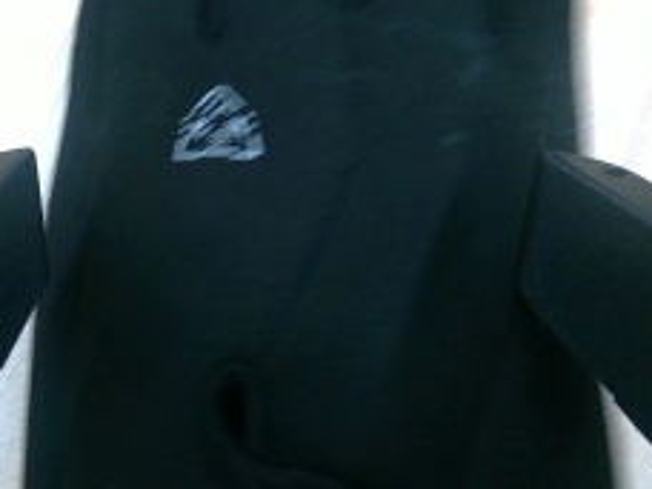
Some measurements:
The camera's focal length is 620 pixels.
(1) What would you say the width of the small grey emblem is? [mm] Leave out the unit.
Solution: 17
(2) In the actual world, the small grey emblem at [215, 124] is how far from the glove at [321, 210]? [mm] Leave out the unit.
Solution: 30
